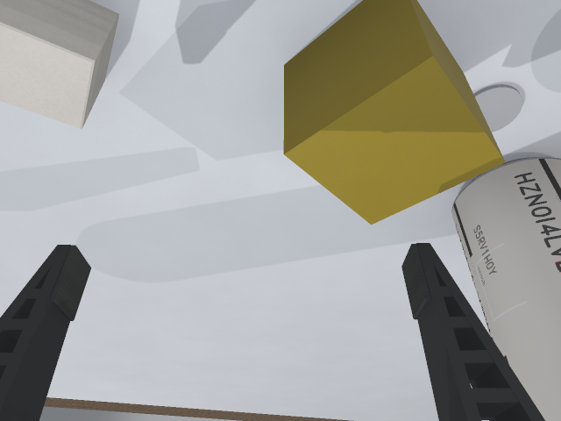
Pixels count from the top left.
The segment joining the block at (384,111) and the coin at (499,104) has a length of 0.07 m.
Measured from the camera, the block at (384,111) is 0.10 m away.
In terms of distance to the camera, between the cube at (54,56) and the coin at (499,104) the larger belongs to the coin.
